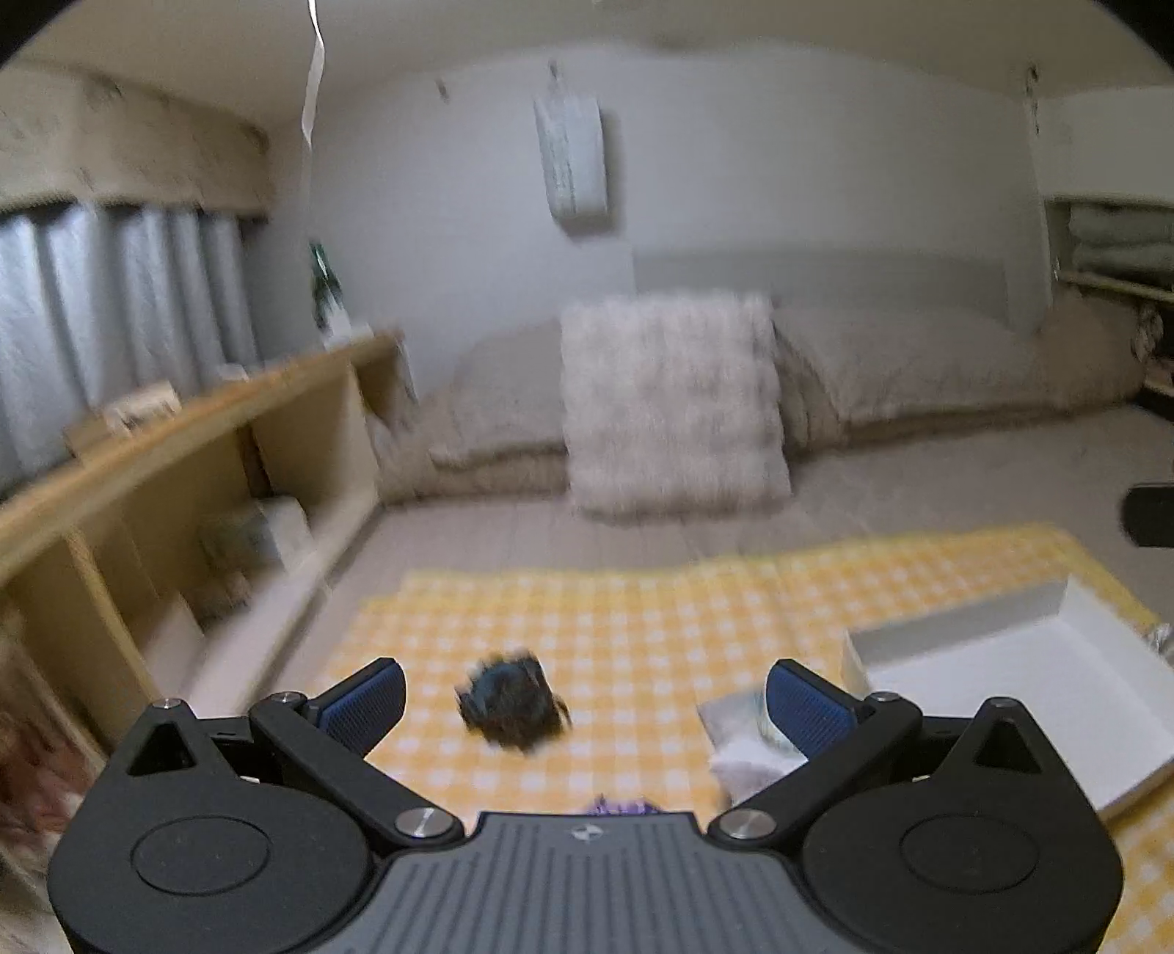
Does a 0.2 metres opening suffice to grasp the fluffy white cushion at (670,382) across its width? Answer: No.
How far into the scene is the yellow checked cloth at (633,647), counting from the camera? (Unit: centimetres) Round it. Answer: 58
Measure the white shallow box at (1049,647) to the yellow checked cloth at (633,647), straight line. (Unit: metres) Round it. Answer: 0.47
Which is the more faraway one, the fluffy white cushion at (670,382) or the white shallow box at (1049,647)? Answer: fluffy white cushion
